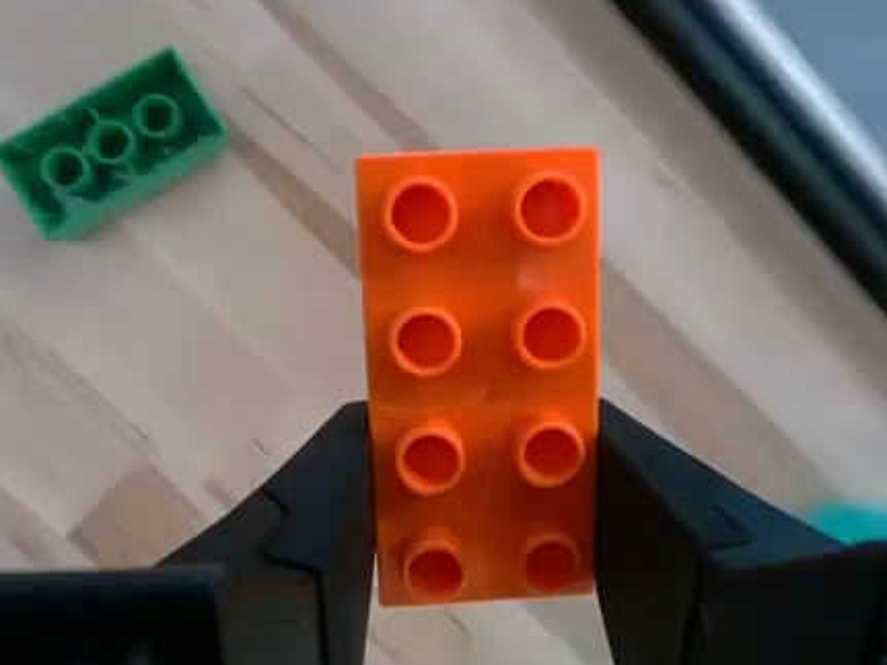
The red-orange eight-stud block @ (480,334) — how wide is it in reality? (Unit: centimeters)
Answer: 3.0cm
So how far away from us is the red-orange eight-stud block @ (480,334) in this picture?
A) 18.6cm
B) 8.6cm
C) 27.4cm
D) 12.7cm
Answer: B
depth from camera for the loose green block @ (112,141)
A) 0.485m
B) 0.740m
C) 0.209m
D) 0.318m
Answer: C
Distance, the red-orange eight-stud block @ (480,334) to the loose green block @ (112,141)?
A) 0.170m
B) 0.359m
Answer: A
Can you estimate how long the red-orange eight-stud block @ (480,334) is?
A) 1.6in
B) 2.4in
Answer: B
